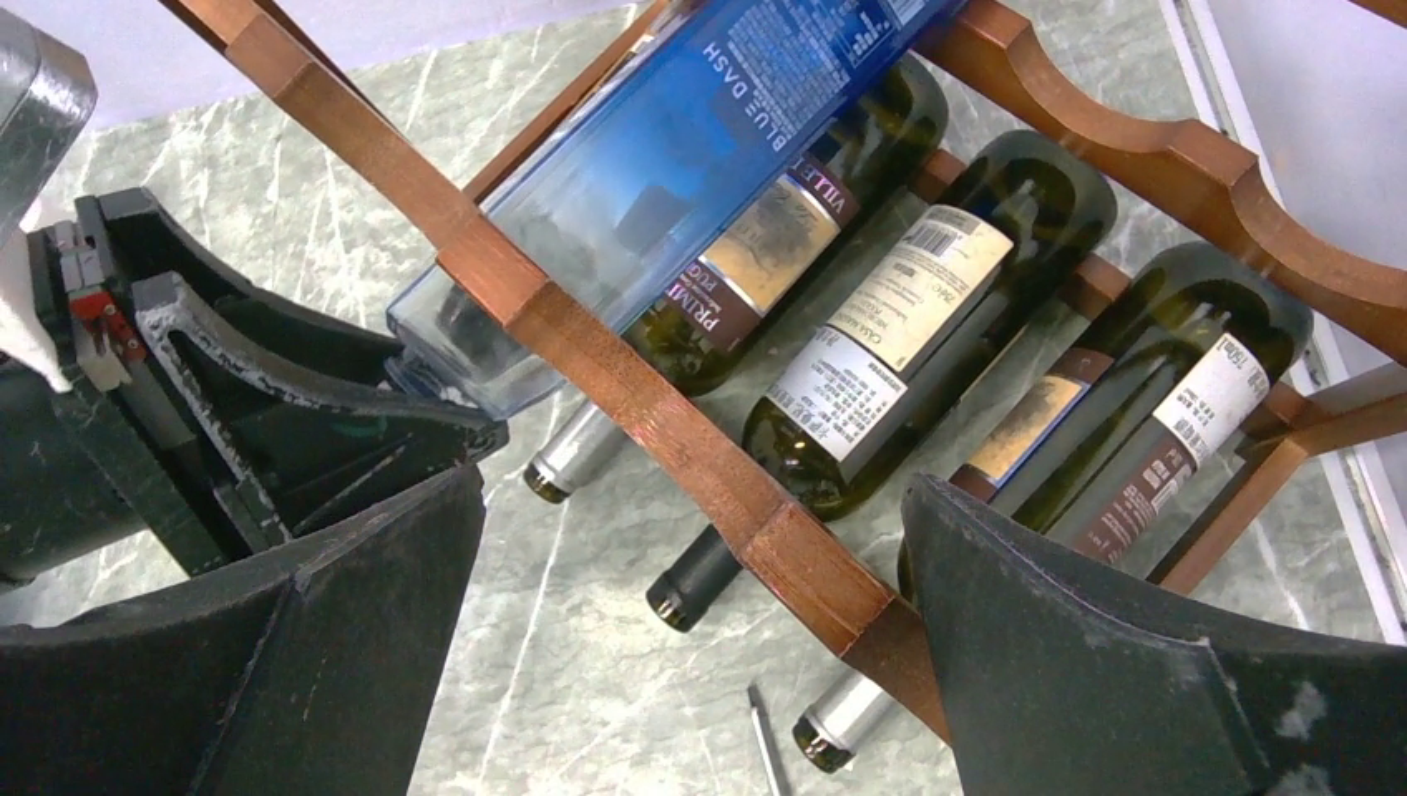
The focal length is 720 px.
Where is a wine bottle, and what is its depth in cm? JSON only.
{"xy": [1140, 402], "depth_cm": 29.8}
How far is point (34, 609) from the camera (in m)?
0.46
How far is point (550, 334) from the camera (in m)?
0.16
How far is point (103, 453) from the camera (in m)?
0.17
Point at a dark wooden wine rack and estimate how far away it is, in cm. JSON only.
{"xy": [1180, 165], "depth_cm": 26.1}
